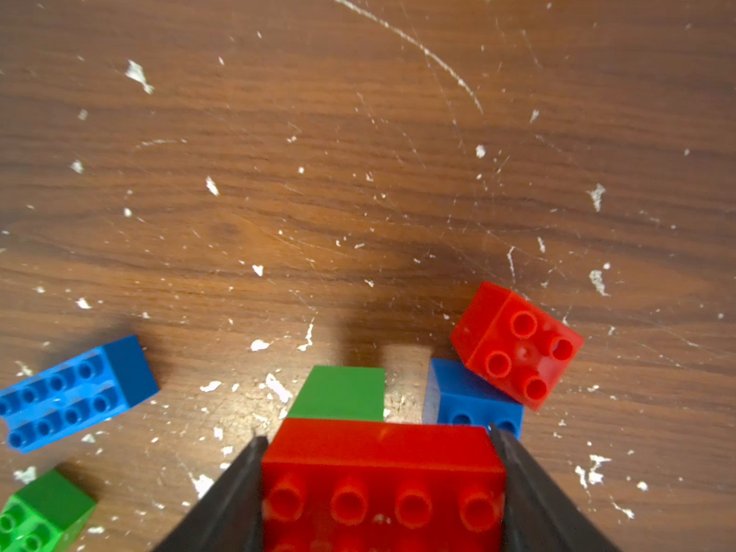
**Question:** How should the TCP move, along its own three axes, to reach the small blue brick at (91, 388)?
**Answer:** Left 13.4 cm / down 2.1 cm / forward 4.6 cm

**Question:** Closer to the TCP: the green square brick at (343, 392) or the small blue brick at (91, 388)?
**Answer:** The green square brick

